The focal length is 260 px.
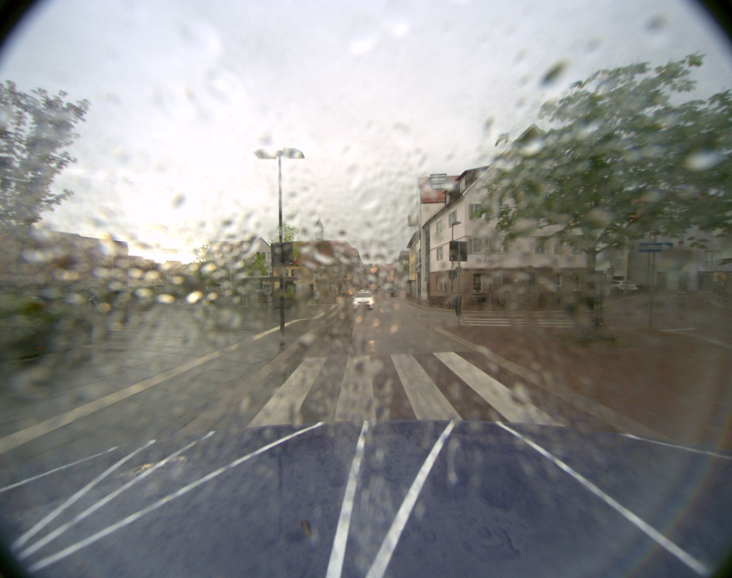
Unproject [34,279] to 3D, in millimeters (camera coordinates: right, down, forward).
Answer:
(-45058, -1640, 34781)

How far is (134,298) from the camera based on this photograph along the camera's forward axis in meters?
36.3

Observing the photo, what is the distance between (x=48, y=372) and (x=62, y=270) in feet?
164

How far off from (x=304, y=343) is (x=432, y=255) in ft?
71.2

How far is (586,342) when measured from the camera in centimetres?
643

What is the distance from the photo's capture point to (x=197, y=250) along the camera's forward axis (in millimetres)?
30781

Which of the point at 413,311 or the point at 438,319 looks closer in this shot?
the point at 438,319

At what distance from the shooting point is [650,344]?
6.98 m

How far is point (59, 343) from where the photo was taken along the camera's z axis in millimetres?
6045

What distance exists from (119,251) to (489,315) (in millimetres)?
57989

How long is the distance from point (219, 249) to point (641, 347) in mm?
87947

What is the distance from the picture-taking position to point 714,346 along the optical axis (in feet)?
22.3

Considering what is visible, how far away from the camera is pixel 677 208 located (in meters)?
5.72

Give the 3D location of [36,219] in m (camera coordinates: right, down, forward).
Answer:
(-7.71, -1.67, 5.98)

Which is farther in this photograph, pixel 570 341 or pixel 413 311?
pixel 413 311

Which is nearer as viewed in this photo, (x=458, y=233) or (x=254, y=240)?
(x=458, y=233)

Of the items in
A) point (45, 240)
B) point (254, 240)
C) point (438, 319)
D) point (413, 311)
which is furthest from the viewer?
point (254, 240)

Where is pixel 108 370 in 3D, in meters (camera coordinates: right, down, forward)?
(-5.30, 1.62, 5.25)

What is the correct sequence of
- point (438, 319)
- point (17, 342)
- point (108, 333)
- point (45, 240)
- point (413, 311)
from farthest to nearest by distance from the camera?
point (45, 240), point (413, 311), point (438, 319), point (108, 333), point (17, 342)

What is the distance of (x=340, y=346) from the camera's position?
7963 mm

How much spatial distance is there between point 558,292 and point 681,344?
579 inches

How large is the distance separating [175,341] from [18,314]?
3.25 meters

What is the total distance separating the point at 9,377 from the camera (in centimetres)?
492
